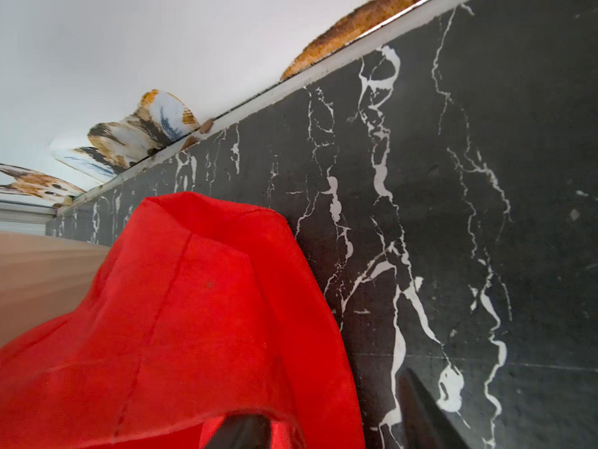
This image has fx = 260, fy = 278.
In the gripper's camera frame, the direction toward the fabric seen at (86, 369) is up.
For alignment with the fabric seen at (86, 369), the direction of travel is left.
The range from the camera to the fabric seen at (86, 369) is 86 millimeters.
